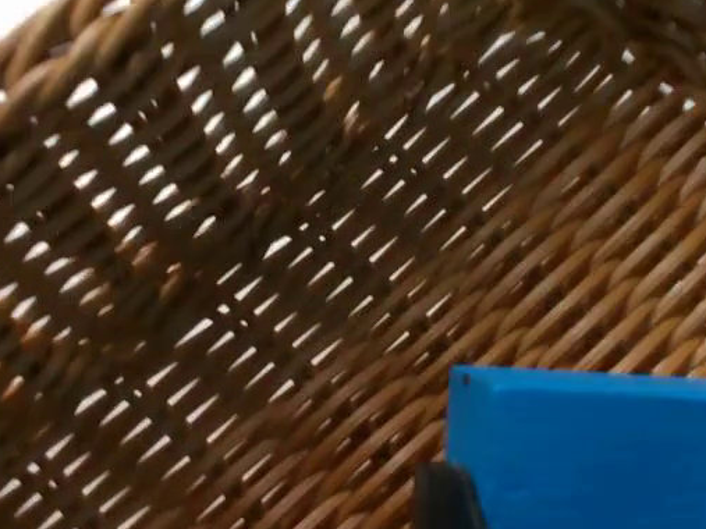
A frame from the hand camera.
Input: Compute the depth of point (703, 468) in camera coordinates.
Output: approx. 4 inches
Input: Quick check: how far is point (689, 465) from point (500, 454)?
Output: approx. 1 inch
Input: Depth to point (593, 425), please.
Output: approx. 4 inches
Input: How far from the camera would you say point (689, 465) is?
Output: approx. 4 inches
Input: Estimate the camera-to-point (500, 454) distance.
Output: approx. 4 inches
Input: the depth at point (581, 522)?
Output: approx. 4 inches
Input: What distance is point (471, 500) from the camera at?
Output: approx. 4 inches
